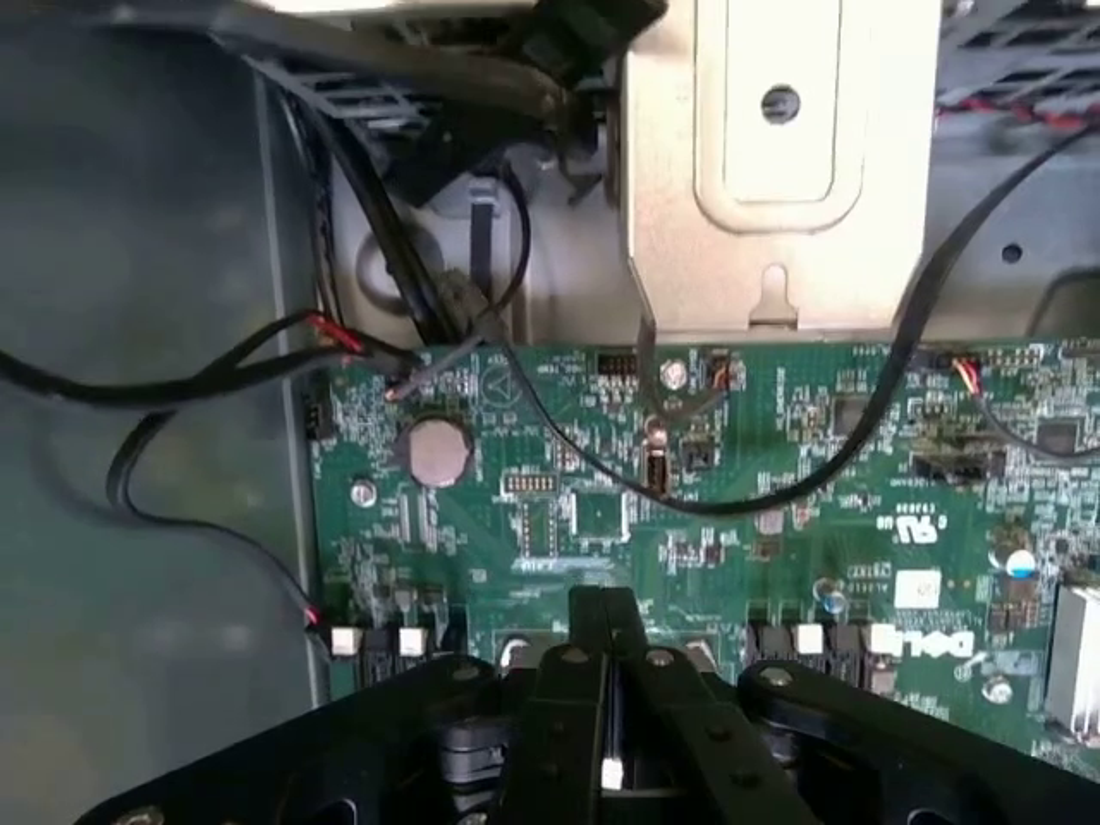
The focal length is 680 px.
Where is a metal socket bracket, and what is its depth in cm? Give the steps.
Position in the image: (777, 116)
Endpoints: (623, 171), (927, 171)
Size in the image = 927 - 623 = 304 px
Actual size ≈ 4.9 cm
Distance = focal length × actual size / size in the image = 680 × 4.9 / 304 = 11.0 cm
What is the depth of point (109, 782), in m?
0.125
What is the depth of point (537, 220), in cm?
20.8
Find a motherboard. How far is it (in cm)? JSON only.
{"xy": [925, 580], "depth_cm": 20.5}
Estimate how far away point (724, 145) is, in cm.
10.9
